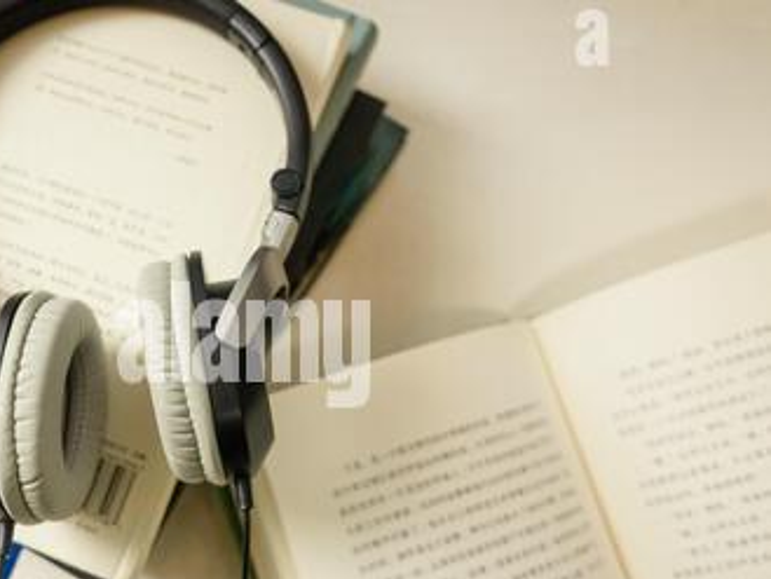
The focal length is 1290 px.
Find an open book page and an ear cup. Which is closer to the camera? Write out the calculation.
Open book page: at (444, 537), depth ≈ 44.4 cm
Ear cup: at (50, 409), depth ≈ 38.6 cm
Comparison: 38.6 < 44.4
Answer: ear cup
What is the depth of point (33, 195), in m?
0.451
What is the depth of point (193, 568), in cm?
46.2
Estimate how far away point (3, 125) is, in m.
0.457
